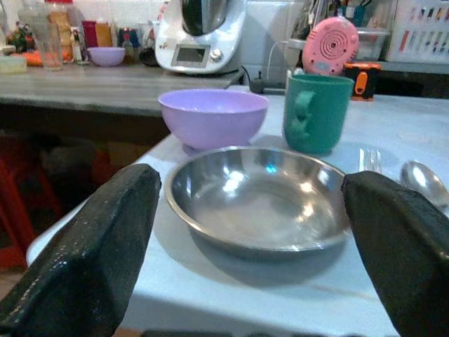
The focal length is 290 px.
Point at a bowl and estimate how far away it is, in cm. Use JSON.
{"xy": [208, 119], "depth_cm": 31.4}
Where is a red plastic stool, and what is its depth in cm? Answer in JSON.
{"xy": [17, 164], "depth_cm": 95.5}
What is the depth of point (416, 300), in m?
0.065
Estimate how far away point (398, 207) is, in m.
0.071
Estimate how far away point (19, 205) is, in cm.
96.6
